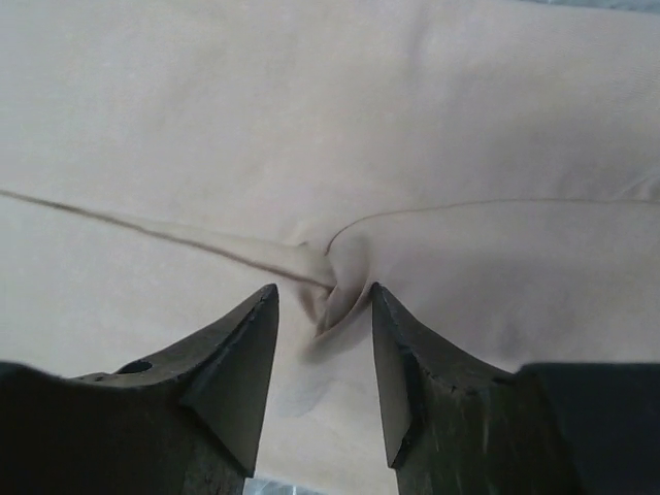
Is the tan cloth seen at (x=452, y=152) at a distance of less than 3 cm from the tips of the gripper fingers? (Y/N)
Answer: N.
